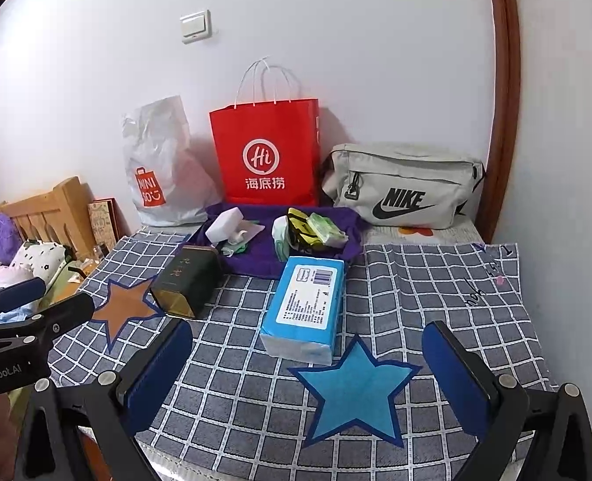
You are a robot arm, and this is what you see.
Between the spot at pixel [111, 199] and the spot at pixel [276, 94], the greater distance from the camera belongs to the spot at pixel [111, 199].
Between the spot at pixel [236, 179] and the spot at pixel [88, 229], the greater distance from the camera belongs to the spot at pixel [88, 229].
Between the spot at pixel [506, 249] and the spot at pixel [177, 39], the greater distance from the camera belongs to the spot at pixel [177, 39].
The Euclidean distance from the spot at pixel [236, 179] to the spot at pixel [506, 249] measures 0.664 m.
